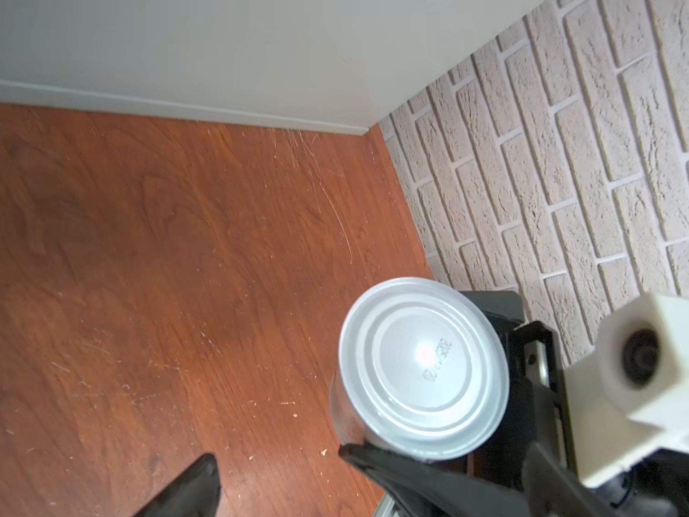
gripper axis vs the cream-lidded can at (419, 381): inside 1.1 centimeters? No.
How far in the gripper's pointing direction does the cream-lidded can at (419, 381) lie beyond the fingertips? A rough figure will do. 4 centimeters.
